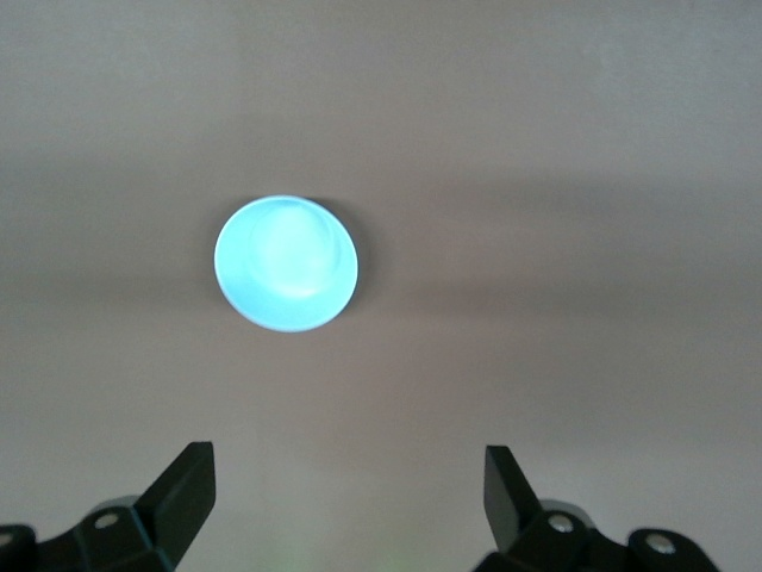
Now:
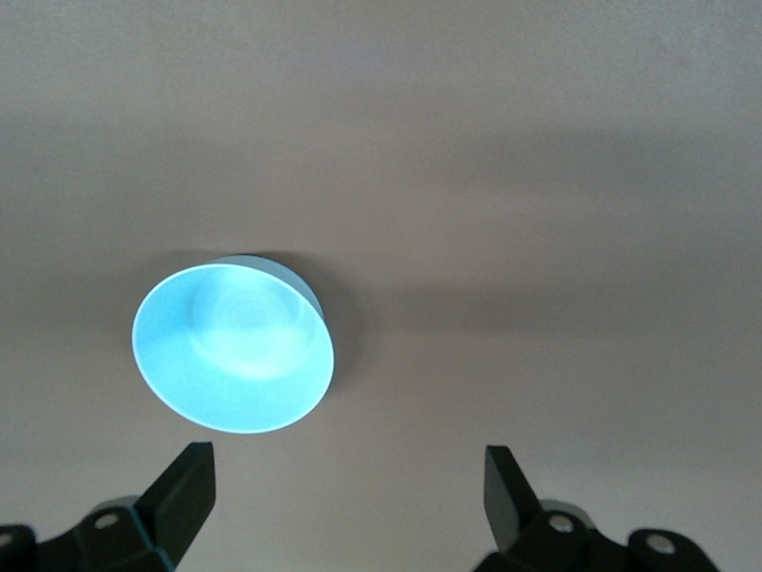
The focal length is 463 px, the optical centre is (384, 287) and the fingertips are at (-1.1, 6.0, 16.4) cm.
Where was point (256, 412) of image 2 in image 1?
[292, 319]
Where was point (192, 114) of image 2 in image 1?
[263, 96]
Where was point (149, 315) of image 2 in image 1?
[229, 233]
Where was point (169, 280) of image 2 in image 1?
[246, 208]
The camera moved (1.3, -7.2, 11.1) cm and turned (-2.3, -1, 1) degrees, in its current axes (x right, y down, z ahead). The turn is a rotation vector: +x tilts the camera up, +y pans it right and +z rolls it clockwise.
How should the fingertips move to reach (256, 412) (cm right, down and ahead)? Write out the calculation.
Same point in image 1: (292, 319)
Lens distortion: small
Without the rotation = (292, 319) rotated by (2.3, 1, -1) degrees = (301, 302)
Disparity in y = 302 - 412 = -110 px
Pixels from centre = 302 - 287 = 15 px
Depth = (focal length × move down - pixels from centre × move ahead) / disparity = (463 × (-7.2) - 15 × 11.1) / (-110) = (-3333.6 - 166.5) / (-110) = -3500.1 / (-110) = 31.8 cm
Right of the camera = (x - centre x) × depth / focal length = (256 - 384) × 31.8 / 463 = -8.8 cm
Down from the camera = (y - centre y) × depth / focal length = (412 - 287) × 31.8 / 463 = 8.6 cm
Offset = (right, down, depth) - fingertips = (-8.8, 8.6, 31.8) - (-1.1, 6.0, 16.4) = (-7.7, 2.6, 15.4) cm
Between the fingers? no
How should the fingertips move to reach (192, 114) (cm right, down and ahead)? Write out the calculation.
Same point in image 1: (263, 96)
Lens distortion: small
Without the rotation = (263, 96) rotated by (2.3, 1, -1) degrees = (266, 77)
Disparity in x = 266 - 192 = 74 px
Pixels from centre = 266 - 384 = -118 px
Depth = (focal length × move right - pixels from centre × move ahead) / disparity = (463 × 1.3 - (-118) × 11.1) / 74 = (601.9 - (-1309.8)) / 74 = 1911.7 / 74 = 25.8 cm
Right of the camera = (x - centre x) × depth / focal length = (192 - 384) × 25.8 / 463 = -10.7 cm
Down from the camera = (y - centre y) × depth / focal length = (114 - 287) × 25.8 / 463 = -9.6 cm
Offset = (right, down, depth) - fingertips = (-10.7, -9.6, 25.8) - (-1.1, 6.0, 16.4) = (-9.6, -15.6, 9.4) cm
Between the fingers? no
